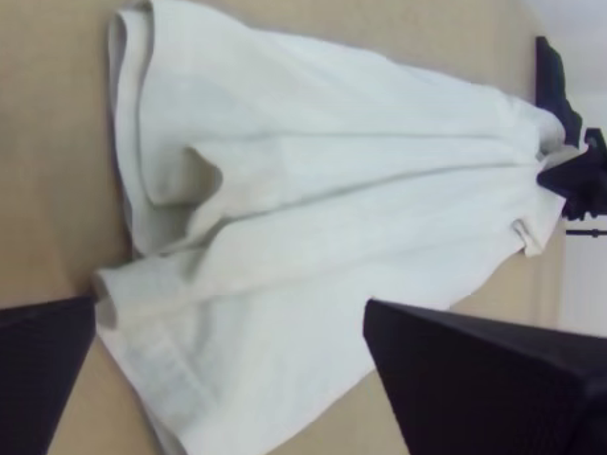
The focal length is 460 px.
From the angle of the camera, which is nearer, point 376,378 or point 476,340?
point 476,340

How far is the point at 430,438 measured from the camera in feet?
0.269

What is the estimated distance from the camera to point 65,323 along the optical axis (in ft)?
0.277

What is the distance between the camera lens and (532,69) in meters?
0.605

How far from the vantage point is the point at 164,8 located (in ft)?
0.458

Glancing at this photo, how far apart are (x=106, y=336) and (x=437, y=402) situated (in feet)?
0.373

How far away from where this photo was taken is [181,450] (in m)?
0.162

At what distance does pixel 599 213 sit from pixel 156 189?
0.497 m

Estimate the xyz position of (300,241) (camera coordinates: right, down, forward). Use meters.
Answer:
(-0.001, 0.006, 0.198)

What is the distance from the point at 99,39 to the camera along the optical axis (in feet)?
0.455

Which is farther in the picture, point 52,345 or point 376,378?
point 376,378

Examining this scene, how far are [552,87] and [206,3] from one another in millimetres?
627

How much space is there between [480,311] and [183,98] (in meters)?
0.367

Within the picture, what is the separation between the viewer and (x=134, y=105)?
0.148 metres

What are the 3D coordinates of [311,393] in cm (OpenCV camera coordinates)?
(0.6, 8.5, 22.5)

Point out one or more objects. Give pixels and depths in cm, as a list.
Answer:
- t-shirt (339, 226): 21.8 cm

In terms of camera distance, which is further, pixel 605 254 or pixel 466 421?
pixel 605 254

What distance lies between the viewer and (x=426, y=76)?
1.010 feet
